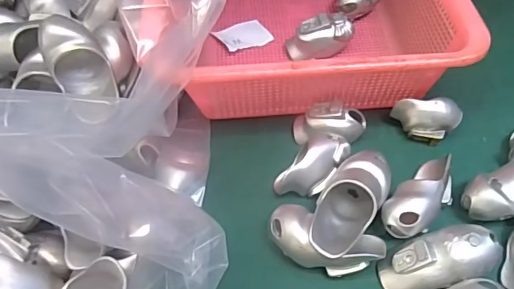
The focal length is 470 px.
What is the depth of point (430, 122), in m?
0.389
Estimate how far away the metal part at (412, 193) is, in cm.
35.4
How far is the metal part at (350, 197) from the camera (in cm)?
34.3
